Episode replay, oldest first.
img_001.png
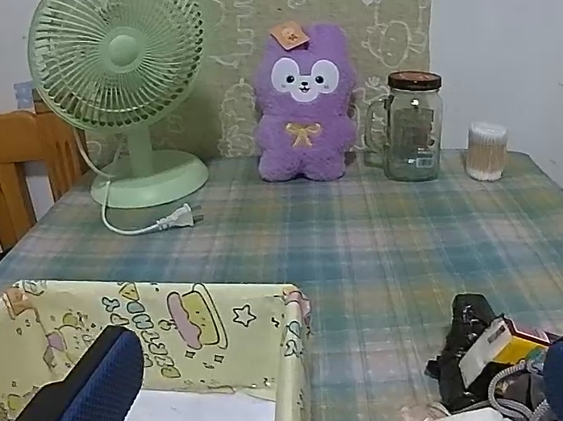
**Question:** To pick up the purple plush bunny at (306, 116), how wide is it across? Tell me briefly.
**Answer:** About 12.8 cm across.

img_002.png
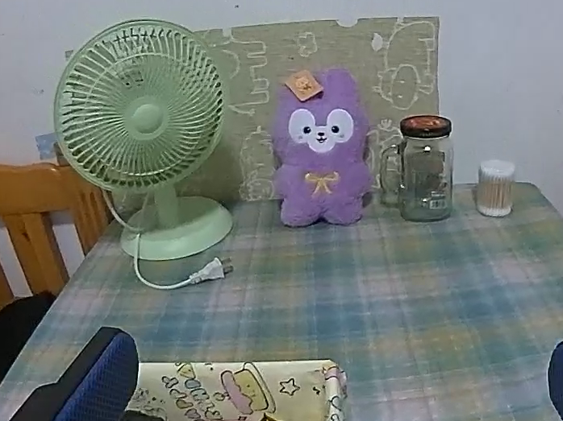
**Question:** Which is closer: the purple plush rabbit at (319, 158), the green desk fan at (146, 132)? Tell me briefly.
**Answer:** The green desk fan, it seems.

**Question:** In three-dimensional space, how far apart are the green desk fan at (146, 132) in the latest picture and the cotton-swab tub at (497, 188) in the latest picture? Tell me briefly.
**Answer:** It's about 48.3 cm.

